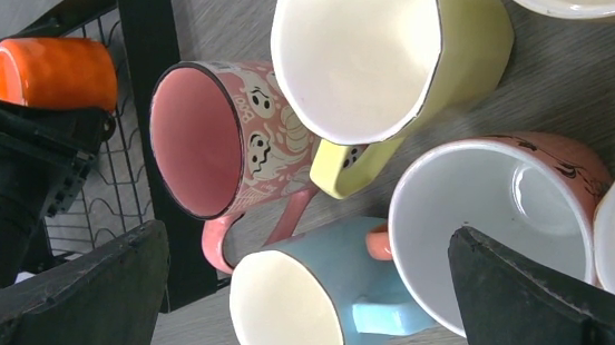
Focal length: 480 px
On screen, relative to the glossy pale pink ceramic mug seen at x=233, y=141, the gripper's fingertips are lower.
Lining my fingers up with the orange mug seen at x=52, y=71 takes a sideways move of 9 in left.
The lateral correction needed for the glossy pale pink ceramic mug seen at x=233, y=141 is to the left.
